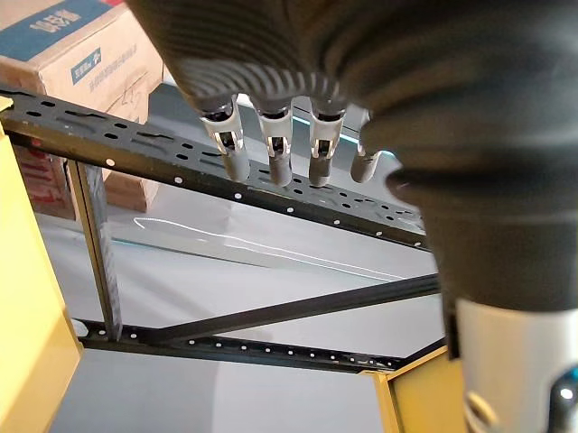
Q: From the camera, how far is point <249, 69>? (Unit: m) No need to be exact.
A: 0.08 m
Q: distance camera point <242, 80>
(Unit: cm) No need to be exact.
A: 8 cm
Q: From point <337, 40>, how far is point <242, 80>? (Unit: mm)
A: 39 mm
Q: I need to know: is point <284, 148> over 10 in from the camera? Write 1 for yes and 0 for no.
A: 0
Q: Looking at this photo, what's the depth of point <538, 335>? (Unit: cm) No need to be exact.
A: 6 cm
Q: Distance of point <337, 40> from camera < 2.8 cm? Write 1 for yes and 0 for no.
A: 0
